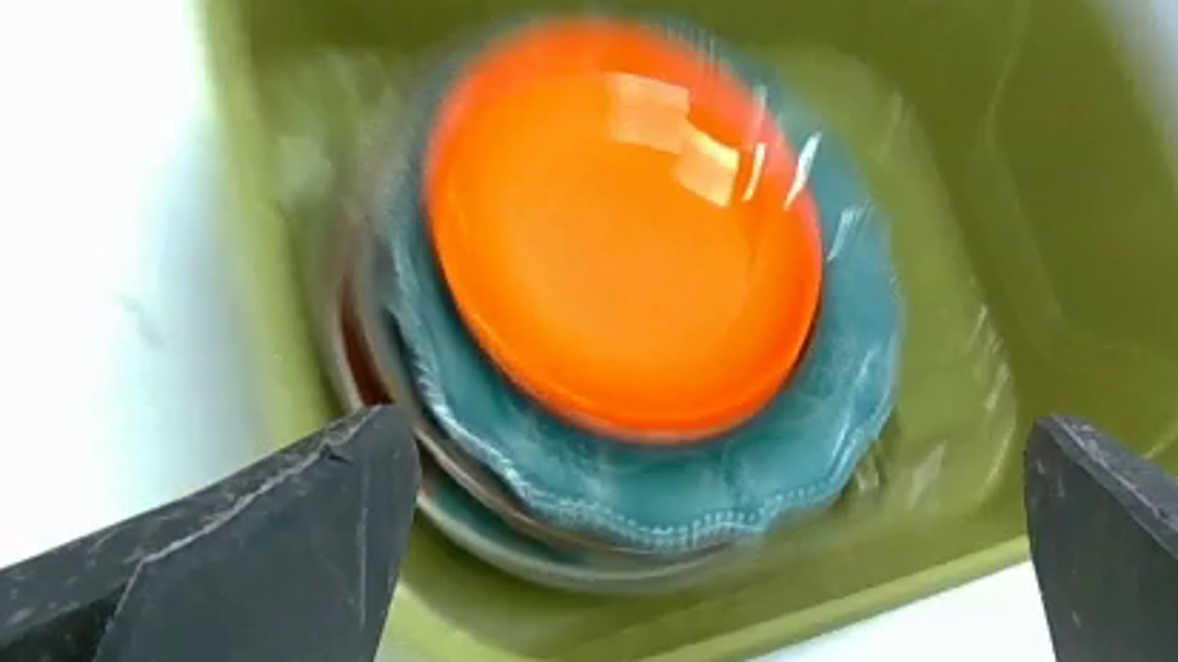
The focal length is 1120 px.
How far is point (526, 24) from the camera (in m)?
0.449
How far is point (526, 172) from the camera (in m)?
0.418
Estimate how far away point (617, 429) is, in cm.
40.1
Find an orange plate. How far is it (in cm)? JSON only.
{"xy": [626, 238], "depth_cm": 43.0}
